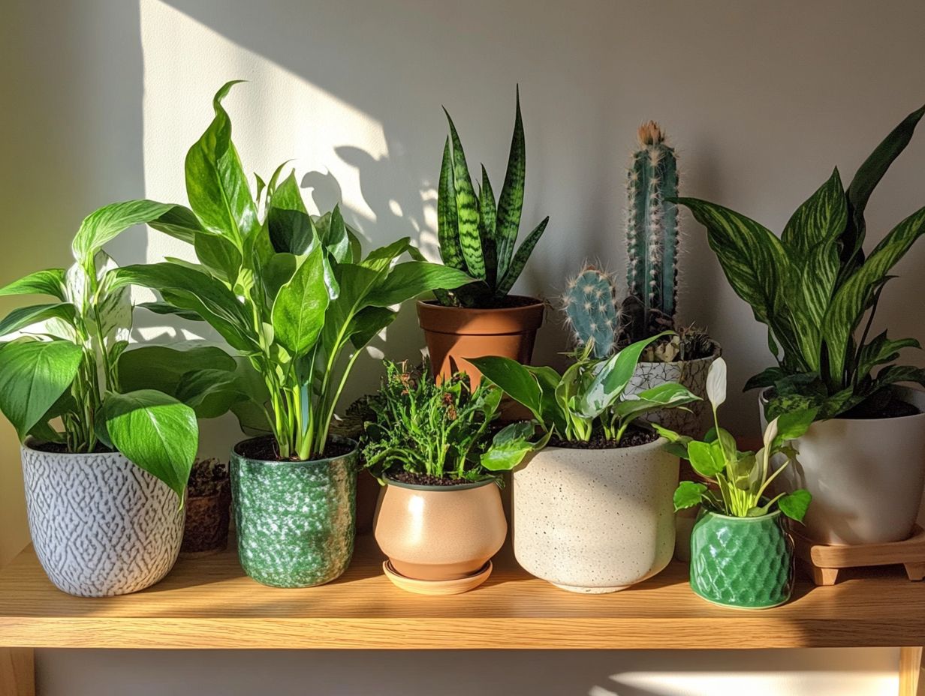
**Estimate how far from the lens the white textured ceramic pot seen at (596, 516) is.**
1.36m

**will need to grip the white textured ceramic pot seen at (596, 516), how wide is it**
0.16m

**Before I do anything, I need to know how wide the potted plant seen at (287, 349) is.**
0.33m

